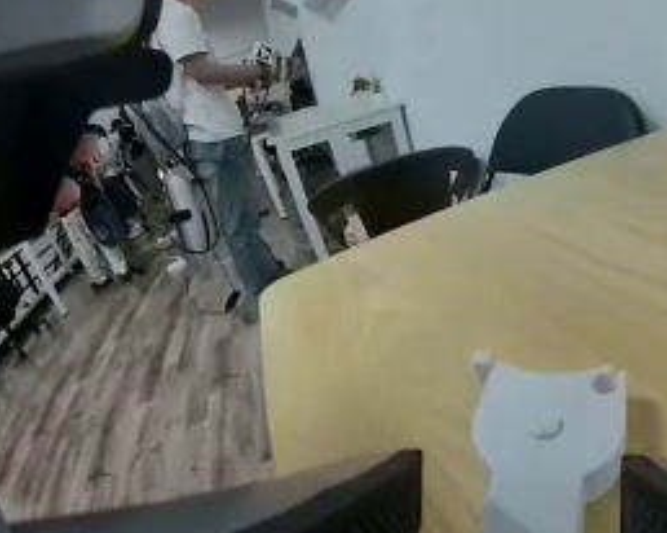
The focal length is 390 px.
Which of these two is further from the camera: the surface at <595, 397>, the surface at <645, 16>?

surface at <645, 16>

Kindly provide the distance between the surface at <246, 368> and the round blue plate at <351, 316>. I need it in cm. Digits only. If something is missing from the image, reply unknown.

unknown

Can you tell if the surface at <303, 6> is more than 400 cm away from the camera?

No.

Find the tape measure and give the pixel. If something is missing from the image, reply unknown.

<541, 505>

